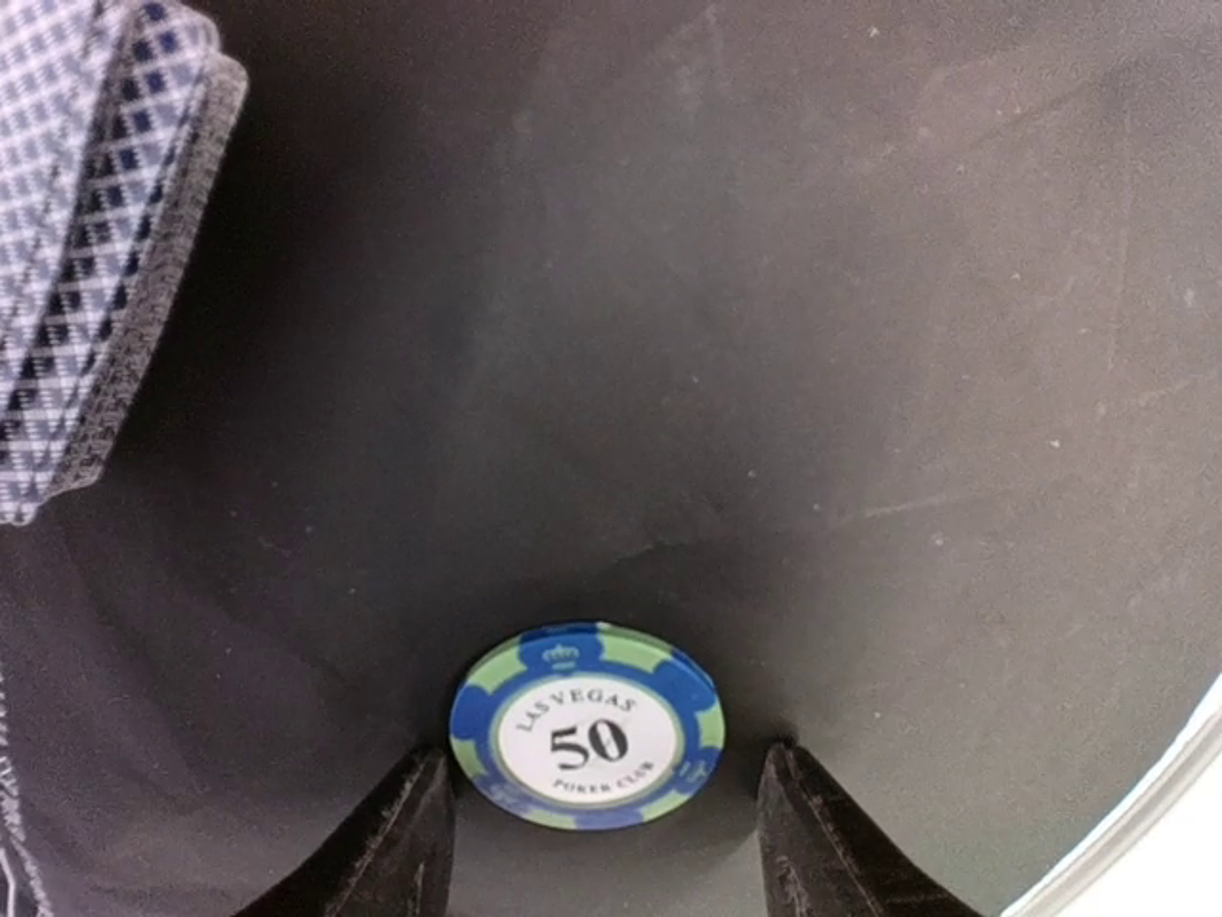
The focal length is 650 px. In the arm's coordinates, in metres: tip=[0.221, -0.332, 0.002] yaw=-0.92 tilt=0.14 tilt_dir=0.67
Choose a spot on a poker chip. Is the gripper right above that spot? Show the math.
Poker chip: pixel (587, 726)
Where the gripper would land: (607, 779)
Error right in the picture ≈ -0.003 m
Error up in the picture ≈ 0.016 m
Picture right, in the arm's axes = (cos(yaw), sin(yaw)) = (cos(-0.92), sin(-0.92)) = (0.606, -0.796)
Picture up, in the arm's axes = (-sin(yaw), cos(yaw)) = (0.796, 0.606)
Move = error right × picture right + error up × picture up = -0.003 × (0.606, -0.796) + 0.016 × (0.796, 0.606) = (0.011, 0.012) m
Goal = tip + move = (0.221, -0.332) + (0.011, 0.012) = (0.232, -0.320) m
Length of the move = √(0.011² + 0.012²) = 0.016 m
Lined up (within 0.02 m)? 0.016 < 0.02, so yes
